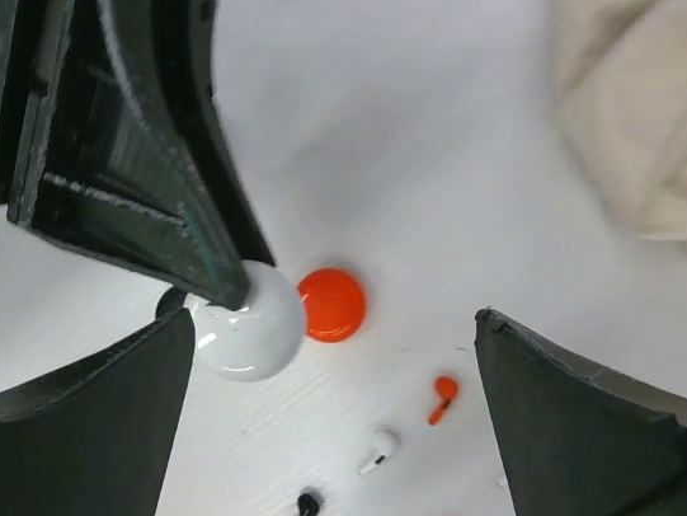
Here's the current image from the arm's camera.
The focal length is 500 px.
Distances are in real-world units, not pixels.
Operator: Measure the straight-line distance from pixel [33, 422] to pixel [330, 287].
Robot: About 25.1cm, straight-line.
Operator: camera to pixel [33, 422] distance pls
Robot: It's 7.1cm away.
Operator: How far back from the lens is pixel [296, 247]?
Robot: Depth: 34.5cm.
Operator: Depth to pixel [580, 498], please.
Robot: 8.6cm or so.
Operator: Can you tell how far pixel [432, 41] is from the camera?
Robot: 35.0cm.
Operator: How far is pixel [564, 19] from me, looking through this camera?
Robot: The camera is 29.7cm from pixel [564, 19].
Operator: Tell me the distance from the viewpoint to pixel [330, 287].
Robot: Estimated at 32.0cm.
